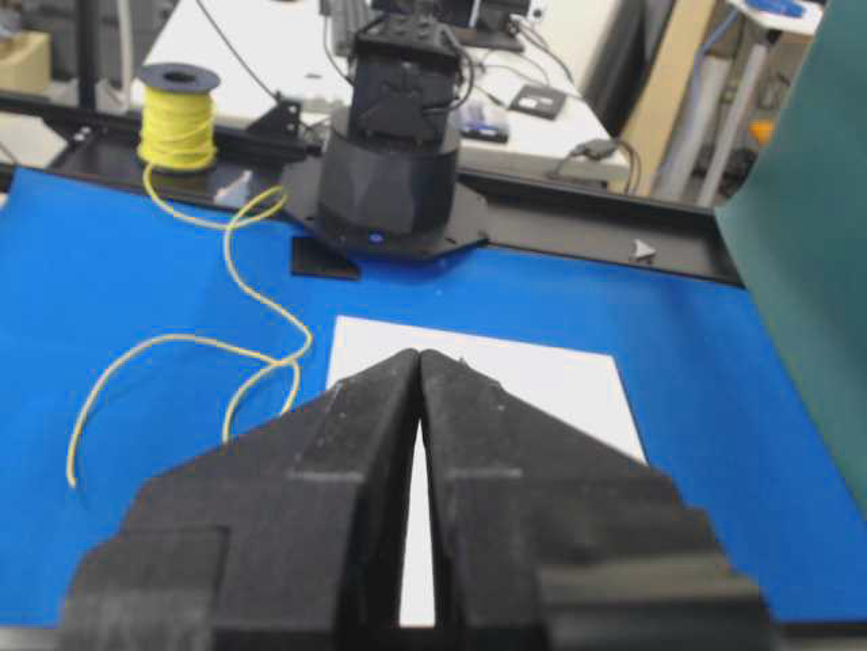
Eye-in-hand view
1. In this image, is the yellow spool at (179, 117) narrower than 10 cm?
Yes
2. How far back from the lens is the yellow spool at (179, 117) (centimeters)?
80.4 cm
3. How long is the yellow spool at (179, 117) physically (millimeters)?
106 mm
